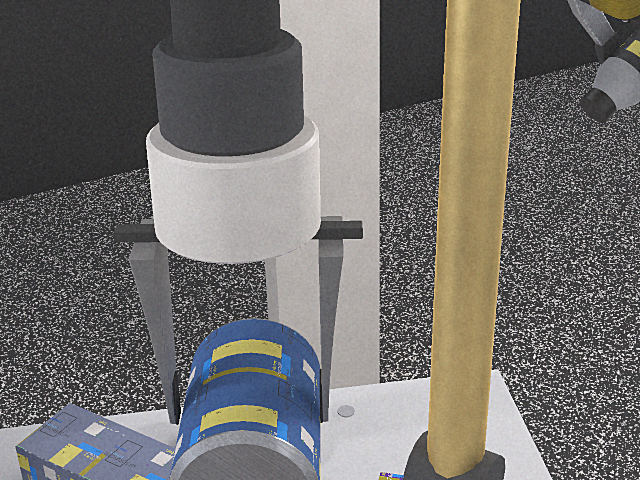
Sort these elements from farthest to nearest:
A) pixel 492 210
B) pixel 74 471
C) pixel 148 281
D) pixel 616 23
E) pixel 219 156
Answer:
pixel 616 23 > pixel 74 471 > pixel 492 210 > pixel 148 281 > pixel 219 156

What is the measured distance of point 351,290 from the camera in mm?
2210

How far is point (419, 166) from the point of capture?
10.989 ft

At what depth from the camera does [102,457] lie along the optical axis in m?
0.965

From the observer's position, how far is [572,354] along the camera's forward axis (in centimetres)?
248.6

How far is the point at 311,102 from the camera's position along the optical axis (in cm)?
198.5

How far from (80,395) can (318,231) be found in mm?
2007

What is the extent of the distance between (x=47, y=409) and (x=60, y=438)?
1.437 metres

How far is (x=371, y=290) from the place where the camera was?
221.8 centimetres

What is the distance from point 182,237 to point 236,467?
116 mm

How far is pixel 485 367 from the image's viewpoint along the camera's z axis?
0.715 metres

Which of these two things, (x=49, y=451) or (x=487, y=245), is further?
(x=49, y=451)

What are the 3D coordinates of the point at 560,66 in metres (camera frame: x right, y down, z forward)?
(0.905, -0.653, 4.002)

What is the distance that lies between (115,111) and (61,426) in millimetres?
2361

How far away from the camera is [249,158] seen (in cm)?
45.8

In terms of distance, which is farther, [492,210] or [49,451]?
[49,451]

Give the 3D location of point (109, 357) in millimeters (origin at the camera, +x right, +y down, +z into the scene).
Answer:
(-500, 279, 2526)
